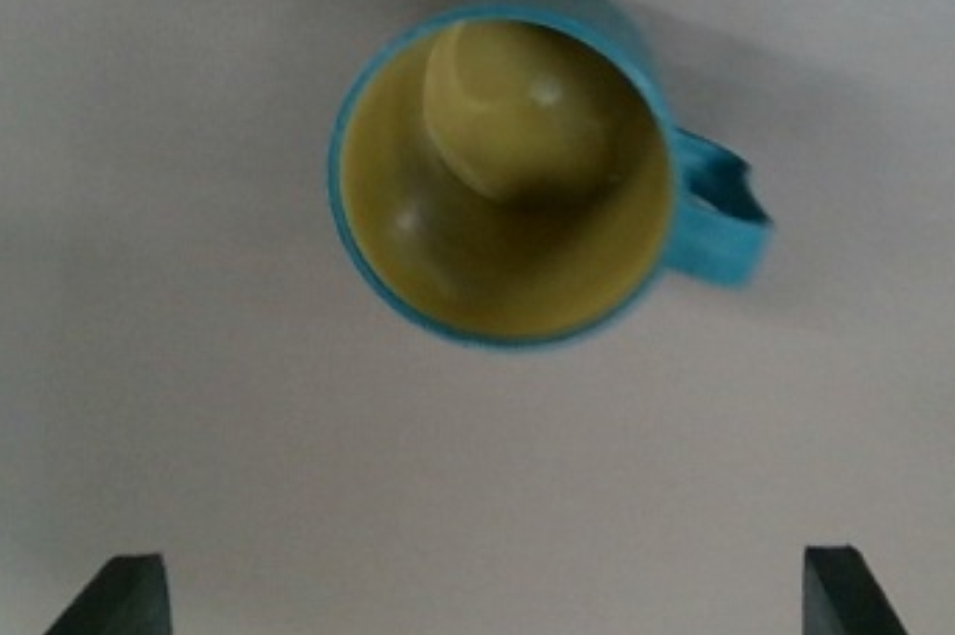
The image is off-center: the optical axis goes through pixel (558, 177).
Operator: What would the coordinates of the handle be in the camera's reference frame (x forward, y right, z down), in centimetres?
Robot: (28.5, 4.3, 1.3)
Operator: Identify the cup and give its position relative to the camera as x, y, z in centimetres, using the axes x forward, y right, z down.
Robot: (33.2, -1.3, 0.1)
